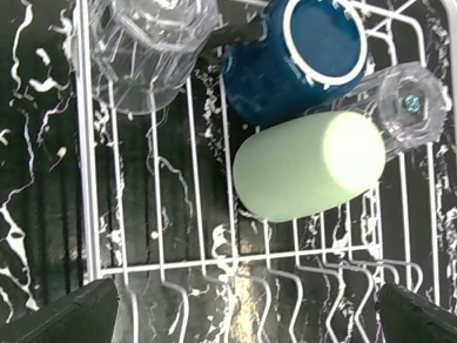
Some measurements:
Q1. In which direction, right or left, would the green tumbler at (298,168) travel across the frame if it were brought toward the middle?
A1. left

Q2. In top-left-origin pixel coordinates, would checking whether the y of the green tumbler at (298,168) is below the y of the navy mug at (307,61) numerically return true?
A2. no

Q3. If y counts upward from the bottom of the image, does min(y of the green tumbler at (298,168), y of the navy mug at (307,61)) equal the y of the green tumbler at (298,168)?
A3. yes

